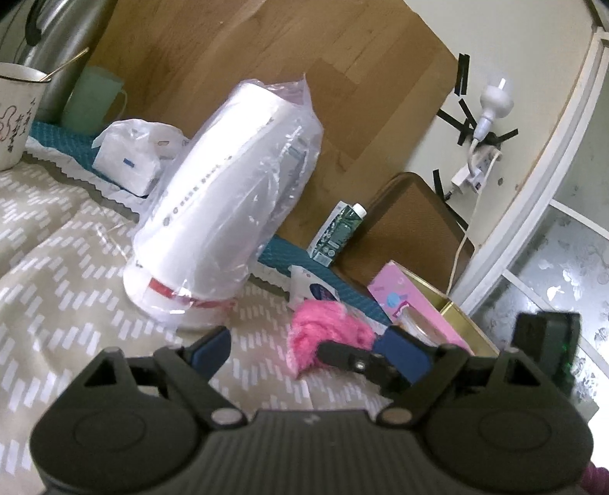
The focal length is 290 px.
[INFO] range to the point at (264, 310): 25.0 centimeters
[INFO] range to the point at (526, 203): 64.9 centimeters
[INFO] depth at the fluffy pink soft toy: 20.4 centimeters
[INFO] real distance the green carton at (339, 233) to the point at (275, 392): 37.0 centimeters
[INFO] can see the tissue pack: Yes
